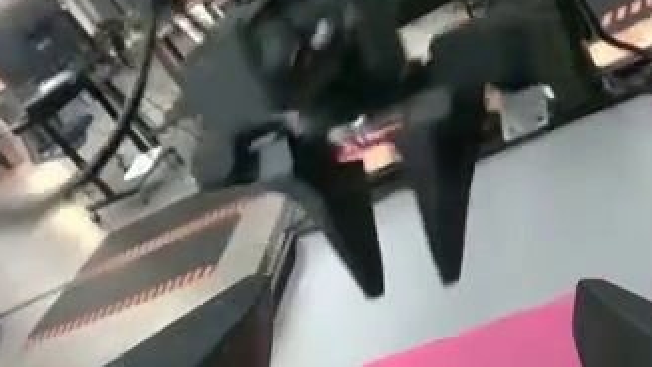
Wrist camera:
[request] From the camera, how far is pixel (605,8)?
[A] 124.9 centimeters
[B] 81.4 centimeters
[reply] B
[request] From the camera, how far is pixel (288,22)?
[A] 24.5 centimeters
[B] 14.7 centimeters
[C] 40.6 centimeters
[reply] A
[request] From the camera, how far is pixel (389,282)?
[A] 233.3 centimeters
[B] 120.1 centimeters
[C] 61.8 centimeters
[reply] C
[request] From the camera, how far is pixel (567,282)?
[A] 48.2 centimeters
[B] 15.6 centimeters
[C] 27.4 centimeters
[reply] A
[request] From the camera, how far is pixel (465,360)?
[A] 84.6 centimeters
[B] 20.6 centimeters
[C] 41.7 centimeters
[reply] C
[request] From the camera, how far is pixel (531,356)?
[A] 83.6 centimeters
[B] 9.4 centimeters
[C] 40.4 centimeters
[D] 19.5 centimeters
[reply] C
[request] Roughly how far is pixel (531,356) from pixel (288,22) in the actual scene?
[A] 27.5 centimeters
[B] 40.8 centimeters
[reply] A
